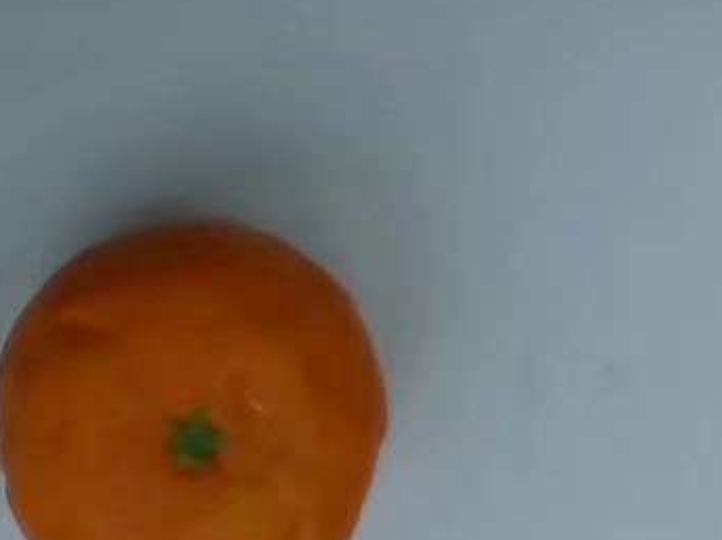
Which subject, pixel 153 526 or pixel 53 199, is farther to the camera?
pixel 53 199

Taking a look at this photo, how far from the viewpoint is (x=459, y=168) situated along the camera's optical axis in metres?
0.262

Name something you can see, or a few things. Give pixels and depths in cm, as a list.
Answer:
- round orange (191, 417): 20.0 cm

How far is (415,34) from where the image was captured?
0.259 metres

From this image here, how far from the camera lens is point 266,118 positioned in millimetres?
259

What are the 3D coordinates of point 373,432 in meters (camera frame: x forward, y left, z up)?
(0.218, -0.002, -0.028)

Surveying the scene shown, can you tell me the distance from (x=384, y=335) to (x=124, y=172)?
6.3 centimetres

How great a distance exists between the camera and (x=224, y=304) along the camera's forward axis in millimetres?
205

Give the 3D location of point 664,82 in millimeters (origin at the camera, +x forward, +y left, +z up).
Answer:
(262, -60, 37)

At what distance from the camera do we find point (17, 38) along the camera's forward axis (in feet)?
0.838

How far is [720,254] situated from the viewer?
26.7cm

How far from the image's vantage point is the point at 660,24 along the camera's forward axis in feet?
0.857

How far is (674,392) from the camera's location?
269 millimetres

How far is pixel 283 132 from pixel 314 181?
12mm

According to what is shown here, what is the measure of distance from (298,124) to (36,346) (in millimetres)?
80

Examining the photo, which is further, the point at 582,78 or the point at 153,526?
the point at 582,78

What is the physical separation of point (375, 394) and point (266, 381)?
2.8 centimetres
